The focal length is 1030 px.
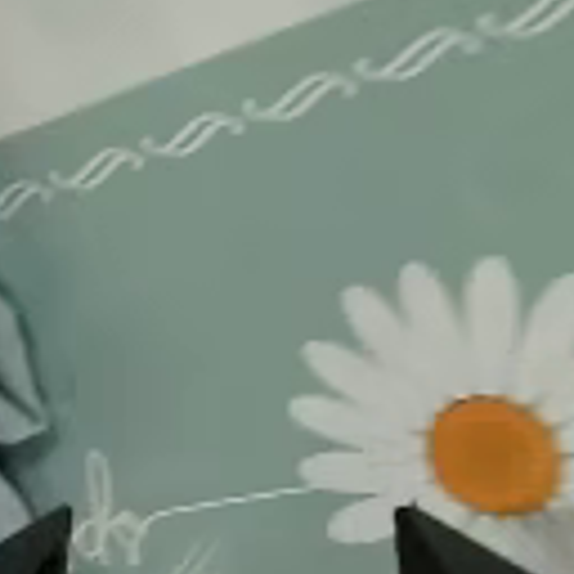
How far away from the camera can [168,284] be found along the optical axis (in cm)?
31.8

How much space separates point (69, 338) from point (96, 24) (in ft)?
0.329

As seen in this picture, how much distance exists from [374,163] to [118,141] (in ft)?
0.258

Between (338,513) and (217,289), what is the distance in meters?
0.080

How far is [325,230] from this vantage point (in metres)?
0.297

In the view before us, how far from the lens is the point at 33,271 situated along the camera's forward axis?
33.2cm

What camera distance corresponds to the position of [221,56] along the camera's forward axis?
294 mm

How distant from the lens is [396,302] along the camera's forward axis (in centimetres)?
29.5

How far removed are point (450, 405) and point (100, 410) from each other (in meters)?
0.117

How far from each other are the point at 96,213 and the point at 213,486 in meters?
0.096

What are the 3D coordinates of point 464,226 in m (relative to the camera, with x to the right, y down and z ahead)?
(0.048, -0.016, 0.285)

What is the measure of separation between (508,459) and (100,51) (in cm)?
16.8

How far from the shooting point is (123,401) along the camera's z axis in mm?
335

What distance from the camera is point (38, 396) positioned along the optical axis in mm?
347

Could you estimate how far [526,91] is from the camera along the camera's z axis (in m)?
0.273

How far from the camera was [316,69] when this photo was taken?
28.7cm

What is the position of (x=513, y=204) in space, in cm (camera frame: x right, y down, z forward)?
(6.0, -2.2, 27.9)

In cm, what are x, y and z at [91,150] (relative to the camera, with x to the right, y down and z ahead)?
(-6.0, -4.2, 31.3)
